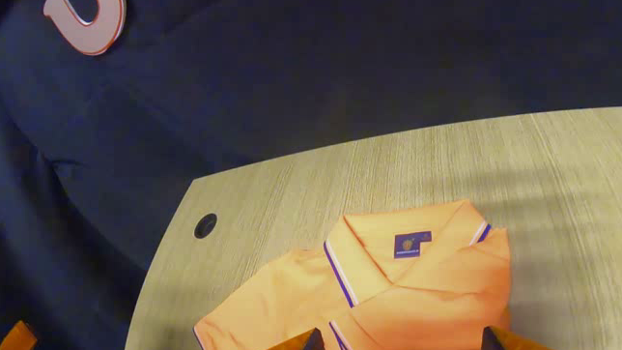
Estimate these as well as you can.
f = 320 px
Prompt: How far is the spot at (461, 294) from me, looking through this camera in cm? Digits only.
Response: 22.1

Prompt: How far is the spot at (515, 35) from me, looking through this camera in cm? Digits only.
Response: 25.1

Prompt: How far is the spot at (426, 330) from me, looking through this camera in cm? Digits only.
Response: 21.3

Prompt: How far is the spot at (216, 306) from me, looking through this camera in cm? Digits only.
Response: 36.6

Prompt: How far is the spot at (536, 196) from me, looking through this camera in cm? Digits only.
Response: 25.9

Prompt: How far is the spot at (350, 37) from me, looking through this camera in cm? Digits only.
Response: 32.0

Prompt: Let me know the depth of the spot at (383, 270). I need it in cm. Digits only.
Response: 28.7

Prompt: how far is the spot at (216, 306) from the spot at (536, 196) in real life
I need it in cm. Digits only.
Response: 41.6

